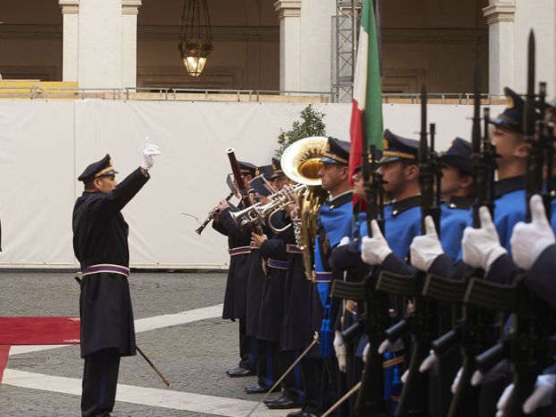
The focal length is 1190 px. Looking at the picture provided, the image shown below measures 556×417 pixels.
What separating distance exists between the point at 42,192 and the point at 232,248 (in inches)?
368

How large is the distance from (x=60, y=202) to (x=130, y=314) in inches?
453

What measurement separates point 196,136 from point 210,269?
7.48 feet

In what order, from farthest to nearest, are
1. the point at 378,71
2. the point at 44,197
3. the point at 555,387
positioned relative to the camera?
the point at 44,197 > the point at 378,71 > the point at 555,387

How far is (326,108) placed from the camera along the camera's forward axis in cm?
1991

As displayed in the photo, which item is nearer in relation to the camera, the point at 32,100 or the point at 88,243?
the point at 88,243

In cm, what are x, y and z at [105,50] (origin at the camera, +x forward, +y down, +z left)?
(2195, -292, 319)

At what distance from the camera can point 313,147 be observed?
8.08 m

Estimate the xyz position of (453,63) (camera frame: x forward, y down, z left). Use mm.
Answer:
(28900, -3518, -4252)

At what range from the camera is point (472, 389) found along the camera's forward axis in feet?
13.8

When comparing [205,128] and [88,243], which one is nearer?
[88,243]

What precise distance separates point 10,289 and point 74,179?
9.20 ft

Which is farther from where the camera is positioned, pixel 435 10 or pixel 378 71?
pixel 435 10

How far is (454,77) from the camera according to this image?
94.9 feet

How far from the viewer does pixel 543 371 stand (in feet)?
12.6

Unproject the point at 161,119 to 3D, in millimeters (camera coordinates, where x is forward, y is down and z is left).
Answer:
(19276, -1443, 1890)

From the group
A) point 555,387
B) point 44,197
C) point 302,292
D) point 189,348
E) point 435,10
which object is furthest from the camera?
point 435,10

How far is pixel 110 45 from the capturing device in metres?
22.0

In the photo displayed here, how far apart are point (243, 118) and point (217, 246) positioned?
7.08ft

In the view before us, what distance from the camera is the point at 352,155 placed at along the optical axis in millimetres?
6591

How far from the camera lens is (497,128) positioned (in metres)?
4.49

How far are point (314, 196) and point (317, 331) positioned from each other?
2.93 ft

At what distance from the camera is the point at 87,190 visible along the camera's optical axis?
825cm
